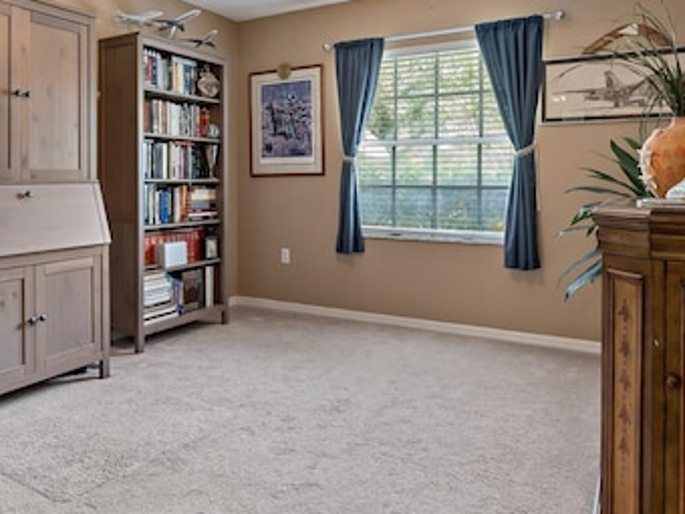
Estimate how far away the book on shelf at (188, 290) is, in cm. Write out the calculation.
Edges: (189, 268), (189, 311)
Real size ≈ 31.6 cm
Size in the image = 311 - 268 = 43 px
Focal length ≈ 590 px
Distance from the camera = focal length × real size / size in the image = 590 × 31.6 / 43 = 433.6 cm
